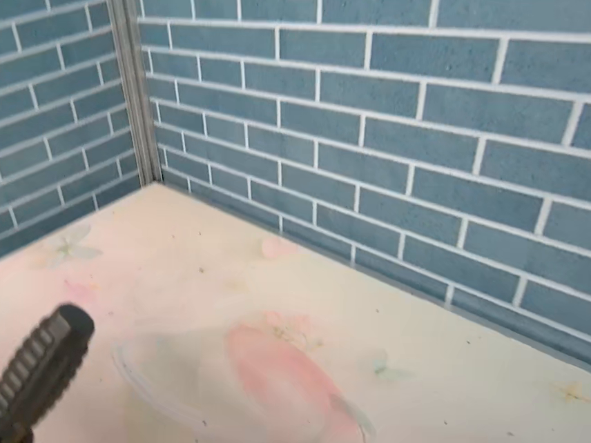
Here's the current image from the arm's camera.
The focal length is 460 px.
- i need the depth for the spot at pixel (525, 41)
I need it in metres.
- 0.464 m
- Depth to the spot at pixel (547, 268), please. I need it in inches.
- 20.6 in
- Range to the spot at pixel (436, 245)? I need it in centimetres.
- 58.5 cm
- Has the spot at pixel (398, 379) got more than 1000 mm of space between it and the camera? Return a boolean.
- False
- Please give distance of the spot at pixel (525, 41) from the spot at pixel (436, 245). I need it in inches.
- 8.1 in
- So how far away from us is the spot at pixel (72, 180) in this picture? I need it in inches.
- 30.2 in
